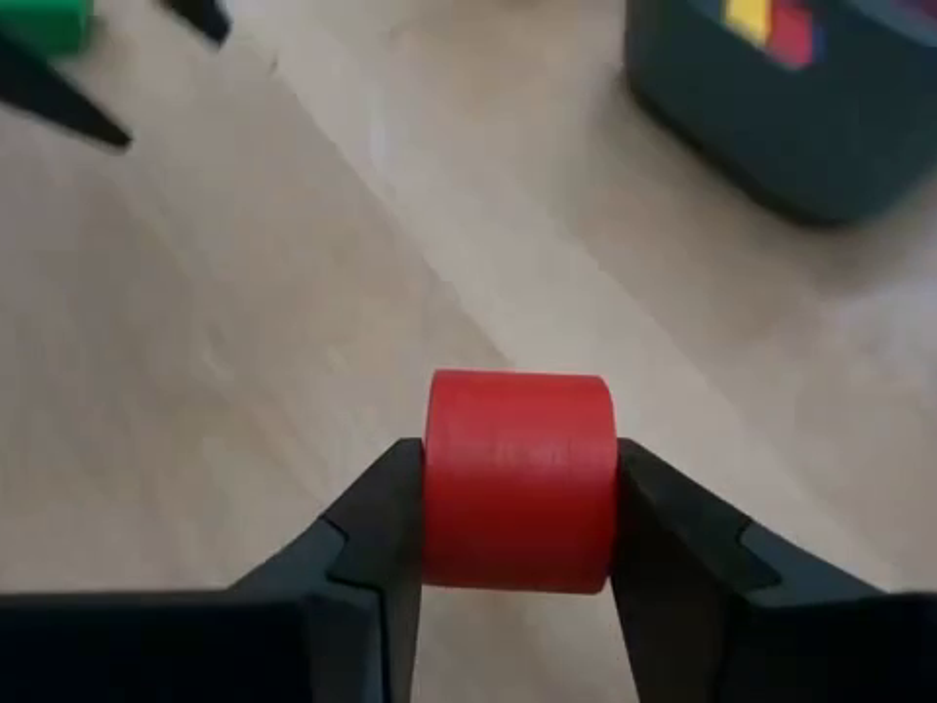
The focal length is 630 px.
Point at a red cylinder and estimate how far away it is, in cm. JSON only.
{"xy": [520, 461], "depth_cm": 9.4}
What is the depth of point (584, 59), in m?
0.260
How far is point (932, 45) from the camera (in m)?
0.147
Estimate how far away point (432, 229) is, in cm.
21.8
